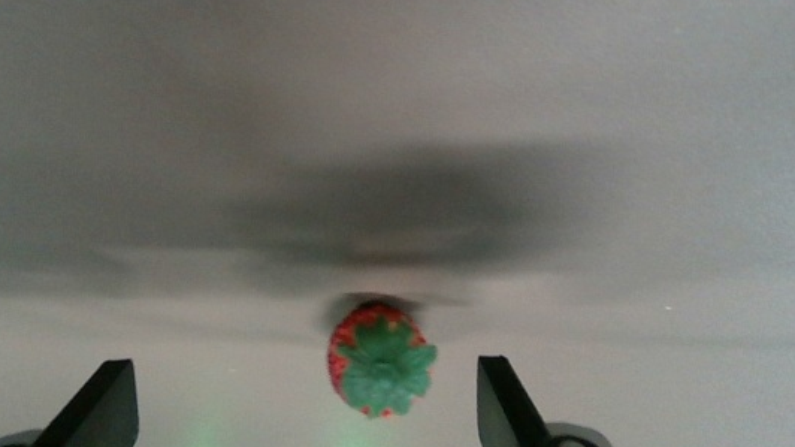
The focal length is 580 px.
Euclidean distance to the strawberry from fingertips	0.021 meters
